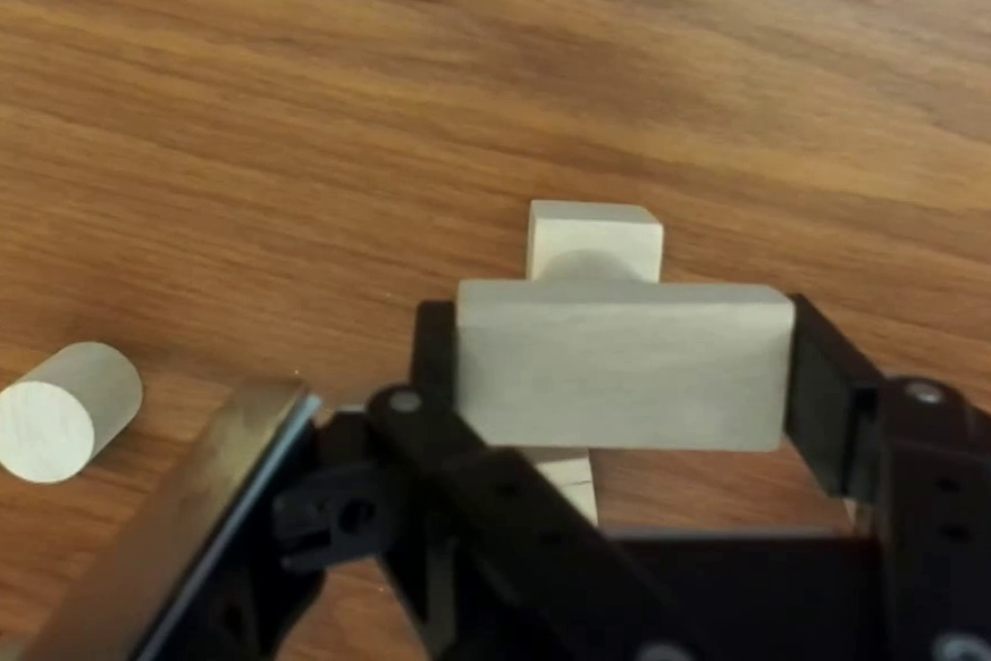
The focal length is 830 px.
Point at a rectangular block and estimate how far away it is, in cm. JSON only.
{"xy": [623, 373], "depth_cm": 16.6}
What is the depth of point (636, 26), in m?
0.219
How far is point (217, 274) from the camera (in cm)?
24.3
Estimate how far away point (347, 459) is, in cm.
11.6
